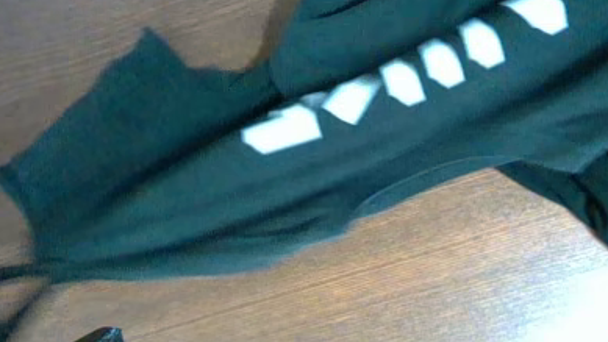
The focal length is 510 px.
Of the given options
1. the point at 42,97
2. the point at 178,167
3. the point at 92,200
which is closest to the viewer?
the point at 178,167

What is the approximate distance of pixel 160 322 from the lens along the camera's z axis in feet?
1.43

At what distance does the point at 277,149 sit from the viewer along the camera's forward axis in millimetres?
393

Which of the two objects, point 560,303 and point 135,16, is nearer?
point 560,303

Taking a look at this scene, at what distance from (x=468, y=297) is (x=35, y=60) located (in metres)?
0.43

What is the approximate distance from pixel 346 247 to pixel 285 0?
22.0 cm

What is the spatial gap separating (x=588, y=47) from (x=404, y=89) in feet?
0.45

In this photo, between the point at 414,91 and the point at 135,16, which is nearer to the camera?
the point at 414,91

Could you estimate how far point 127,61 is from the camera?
0.47 metres

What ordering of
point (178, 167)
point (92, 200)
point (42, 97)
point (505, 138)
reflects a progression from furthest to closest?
point (42, 97) > point (92, 200) > point (178, 167) > point (505, 138)

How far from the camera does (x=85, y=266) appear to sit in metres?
0.44

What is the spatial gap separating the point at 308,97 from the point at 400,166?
0.09 m

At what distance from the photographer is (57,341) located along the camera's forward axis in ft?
1.48

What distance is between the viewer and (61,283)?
456 millimetres

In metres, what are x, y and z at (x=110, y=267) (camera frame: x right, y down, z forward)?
(-0.156, 0.079, 0.434)

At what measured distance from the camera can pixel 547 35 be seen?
1.151 feet

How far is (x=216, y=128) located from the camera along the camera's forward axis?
44.2 centimetres

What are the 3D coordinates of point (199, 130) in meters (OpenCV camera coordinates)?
(-0.087, -0.035, 0.445)

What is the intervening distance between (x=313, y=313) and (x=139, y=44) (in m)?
0.28

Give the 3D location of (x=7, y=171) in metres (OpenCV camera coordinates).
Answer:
(-0.260, 0.000, 0.480)

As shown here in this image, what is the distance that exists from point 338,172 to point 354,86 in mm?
67

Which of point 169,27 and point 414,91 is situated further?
point 169,27

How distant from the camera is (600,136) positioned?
0.35 meters
